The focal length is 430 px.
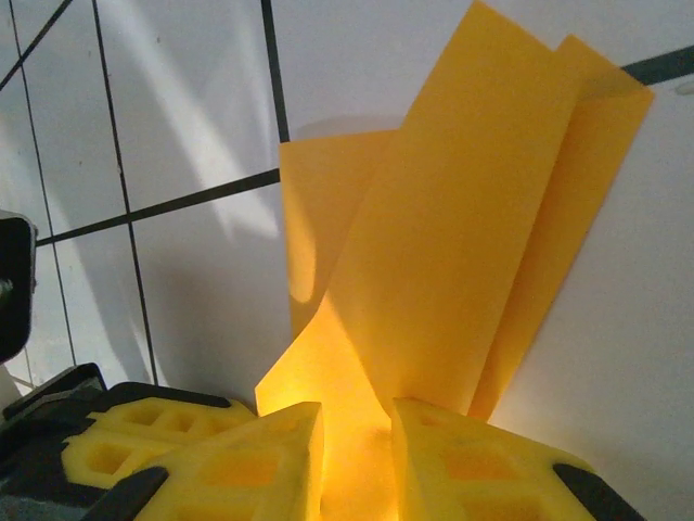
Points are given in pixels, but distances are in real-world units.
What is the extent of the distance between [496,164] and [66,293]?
0.250m

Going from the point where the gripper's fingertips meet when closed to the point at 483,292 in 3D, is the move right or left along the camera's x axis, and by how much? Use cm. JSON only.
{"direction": "right", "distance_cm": 2.5}

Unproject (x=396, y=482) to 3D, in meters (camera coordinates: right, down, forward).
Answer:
(0.012, 0.051, 0.100)

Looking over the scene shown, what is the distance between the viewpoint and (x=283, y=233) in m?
0.122

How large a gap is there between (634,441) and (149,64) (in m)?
0.179

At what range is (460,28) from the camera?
3.13 inches

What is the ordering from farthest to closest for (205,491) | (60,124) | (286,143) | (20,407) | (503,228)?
1. (60,124)
2. (20,407)
3. (286,143)
4. (503,228)
5. (205,491)

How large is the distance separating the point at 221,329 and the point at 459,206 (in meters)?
0.098

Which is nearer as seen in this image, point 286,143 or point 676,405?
point 676,405

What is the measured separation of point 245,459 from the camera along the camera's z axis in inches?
2.85

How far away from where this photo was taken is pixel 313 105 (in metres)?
0.108

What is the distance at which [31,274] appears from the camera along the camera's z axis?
12.9 cm

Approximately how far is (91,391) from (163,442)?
65mm

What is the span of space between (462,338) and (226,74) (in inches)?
4.01

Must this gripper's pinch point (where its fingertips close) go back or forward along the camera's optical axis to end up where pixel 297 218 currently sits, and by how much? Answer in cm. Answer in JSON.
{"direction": "forward", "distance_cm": 2.1}

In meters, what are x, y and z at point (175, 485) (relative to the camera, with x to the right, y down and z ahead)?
(-0.024, 0.031, 0.061)

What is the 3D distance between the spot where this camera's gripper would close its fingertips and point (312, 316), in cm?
3.3

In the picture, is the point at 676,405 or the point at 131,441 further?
the point at 131,441

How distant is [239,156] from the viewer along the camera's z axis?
0.129 meters

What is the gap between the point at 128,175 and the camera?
17.5cm

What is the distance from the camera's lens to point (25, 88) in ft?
0.783

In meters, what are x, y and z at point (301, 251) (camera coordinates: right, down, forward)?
(-0.012, -0.004, 0.115)

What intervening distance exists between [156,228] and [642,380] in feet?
0.524

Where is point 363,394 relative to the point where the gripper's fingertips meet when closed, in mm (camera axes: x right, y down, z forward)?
(2, -4, 7)

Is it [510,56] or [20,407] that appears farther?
[20,407]

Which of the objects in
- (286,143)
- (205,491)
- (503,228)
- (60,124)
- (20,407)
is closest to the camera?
(205,491)

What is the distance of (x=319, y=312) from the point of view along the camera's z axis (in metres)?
0.104
